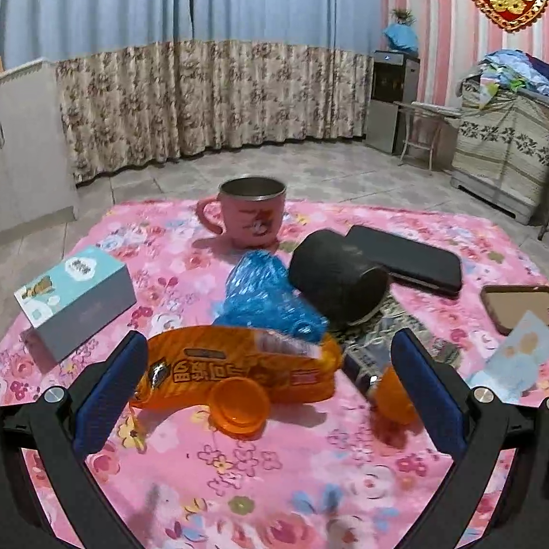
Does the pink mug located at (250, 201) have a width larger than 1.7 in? yes
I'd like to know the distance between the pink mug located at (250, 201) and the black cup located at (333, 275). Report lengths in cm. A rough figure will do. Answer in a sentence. A straight line from the pink mug located at (250, 201) to the black cup located at (333, 275) would be 13 cm long.
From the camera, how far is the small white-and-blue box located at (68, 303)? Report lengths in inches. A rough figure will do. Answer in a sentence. In camera coordinates, the small white-and-blue box located at (68, 303) has a depth of 8 in.
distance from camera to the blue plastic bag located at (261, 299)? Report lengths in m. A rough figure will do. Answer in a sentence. The blue plastic bag located at (261, 299) has a depth from the camera of 0.22 m.
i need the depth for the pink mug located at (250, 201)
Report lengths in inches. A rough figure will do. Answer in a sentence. The depth of the pink mug located at (250, 201) is 12 in.
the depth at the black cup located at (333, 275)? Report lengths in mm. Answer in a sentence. The range from the camera to the black cup located at (333, 275) is 232 mm.
